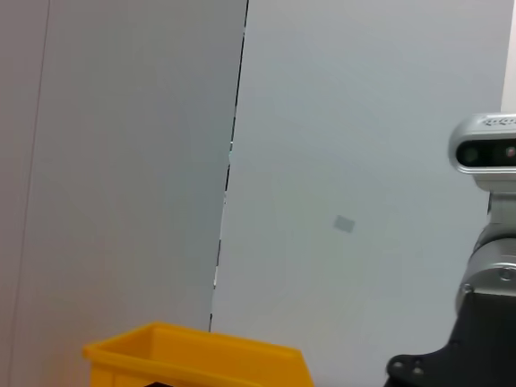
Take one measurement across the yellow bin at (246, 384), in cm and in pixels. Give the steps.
True size ≈ 22.5 cm
Edge pixels: (90, 376), (310, 376)
Apparent size = 310 - 90 = 220 px
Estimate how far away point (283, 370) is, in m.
0.595
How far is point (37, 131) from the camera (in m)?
0.511
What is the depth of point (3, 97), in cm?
47.4
